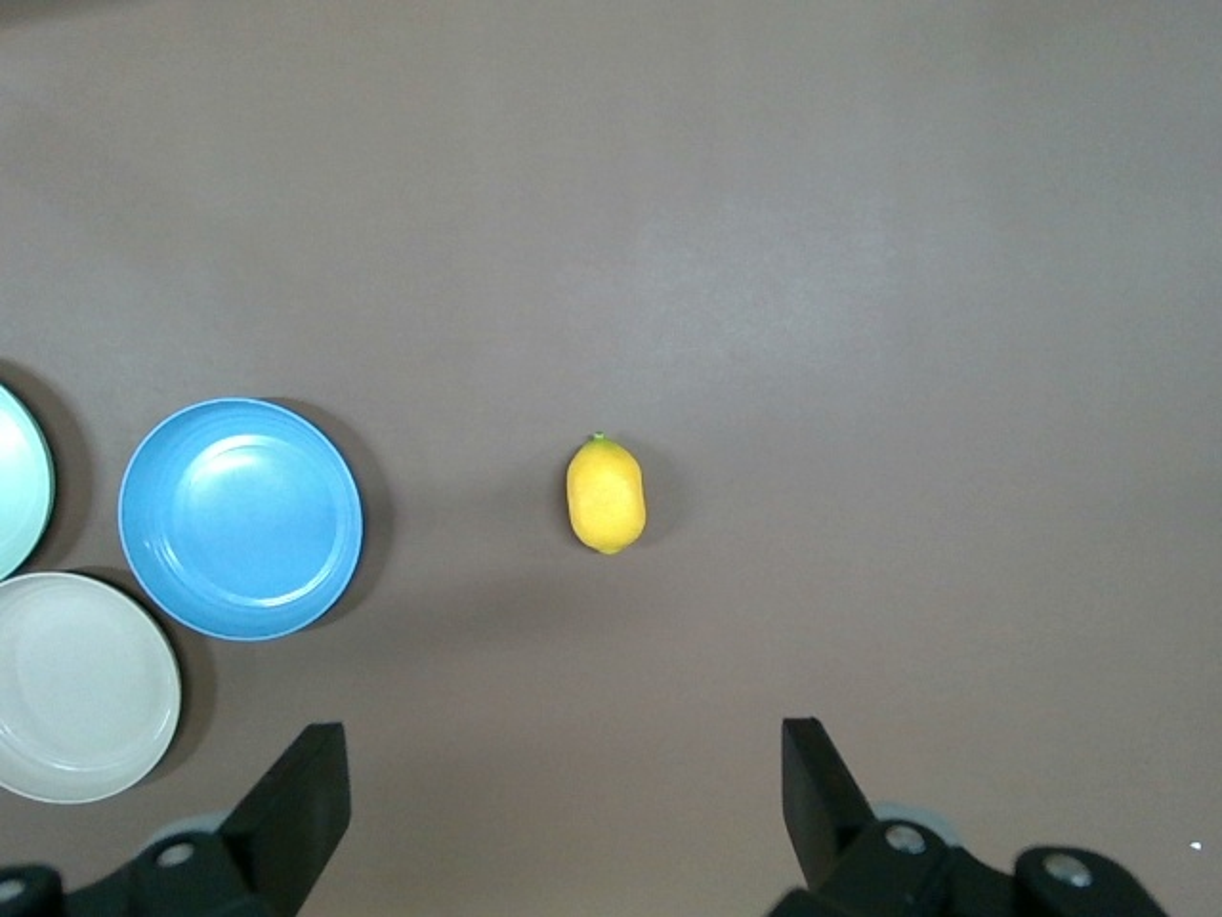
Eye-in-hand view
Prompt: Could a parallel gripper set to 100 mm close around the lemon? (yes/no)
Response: yes

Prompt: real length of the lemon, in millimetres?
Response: 91 mm

